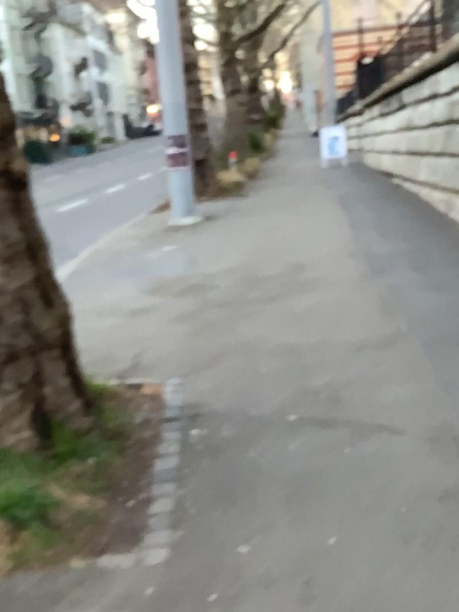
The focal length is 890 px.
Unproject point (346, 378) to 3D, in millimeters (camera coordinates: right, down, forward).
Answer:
(649, 404, 4956)

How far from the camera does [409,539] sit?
3136mm

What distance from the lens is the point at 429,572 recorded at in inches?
114

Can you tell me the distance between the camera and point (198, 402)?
4.83 m

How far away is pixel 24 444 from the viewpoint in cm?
395

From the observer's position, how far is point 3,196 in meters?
4.00

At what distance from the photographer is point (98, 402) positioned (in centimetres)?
485

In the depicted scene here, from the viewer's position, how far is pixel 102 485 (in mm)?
3885

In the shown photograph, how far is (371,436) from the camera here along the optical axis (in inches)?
163

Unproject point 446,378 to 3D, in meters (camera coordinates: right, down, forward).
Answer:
(1.16, 0.39, 4.81)

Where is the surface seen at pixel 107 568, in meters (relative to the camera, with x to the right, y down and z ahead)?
(-0.44, 0.95, 3.16)

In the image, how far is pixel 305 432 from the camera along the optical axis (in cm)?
427
